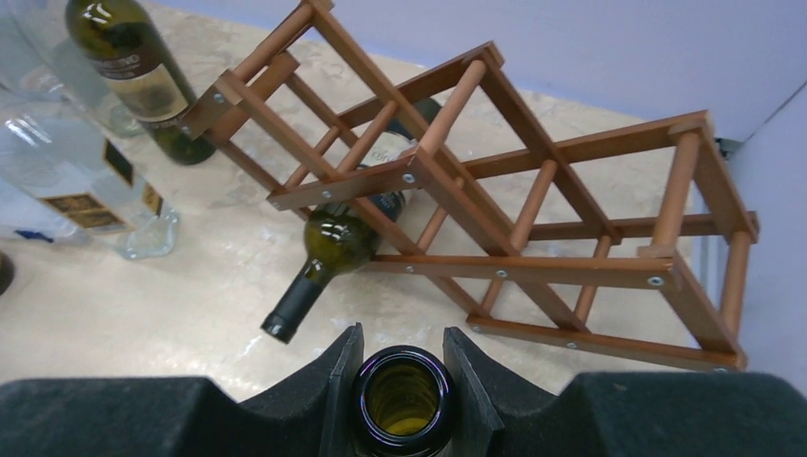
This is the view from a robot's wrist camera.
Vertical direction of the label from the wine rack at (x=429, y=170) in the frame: up
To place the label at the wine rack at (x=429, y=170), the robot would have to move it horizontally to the right in the image.
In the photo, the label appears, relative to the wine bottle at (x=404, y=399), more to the left.
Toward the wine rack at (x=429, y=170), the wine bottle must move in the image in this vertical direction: up.
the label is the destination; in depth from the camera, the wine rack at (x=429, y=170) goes farther
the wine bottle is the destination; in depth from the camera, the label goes closer
